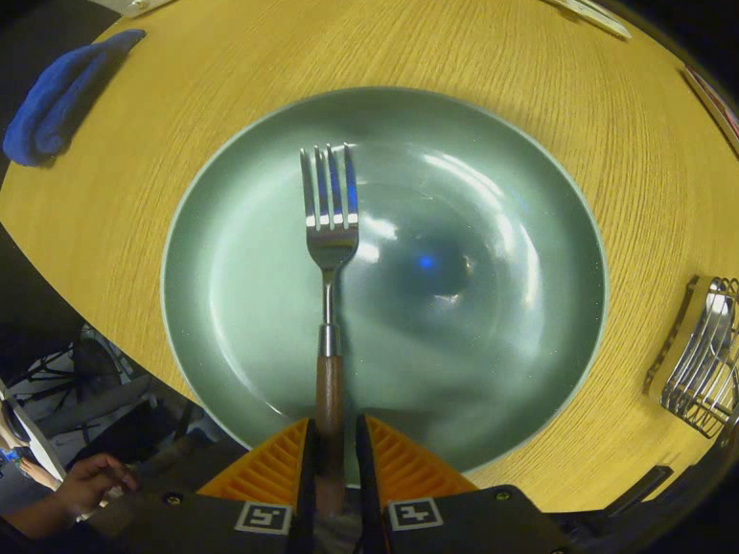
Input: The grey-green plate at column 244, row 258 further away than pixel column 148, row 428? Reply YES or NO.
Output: NO
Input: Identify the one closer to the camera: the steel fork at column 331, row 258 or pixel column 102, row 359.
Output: The steel fork at column 331, row 258
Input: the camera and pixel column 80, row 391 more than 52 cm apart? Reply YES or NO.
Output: YES
